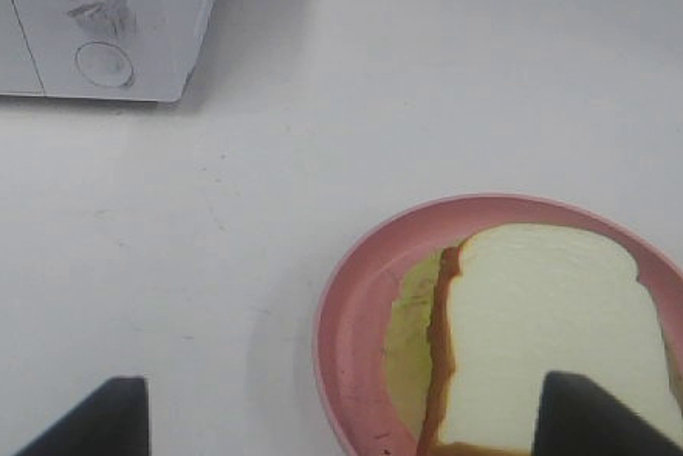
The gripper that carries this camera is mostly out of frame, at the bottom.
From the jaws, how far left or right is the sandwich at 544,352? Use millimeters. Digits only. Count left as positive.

-97

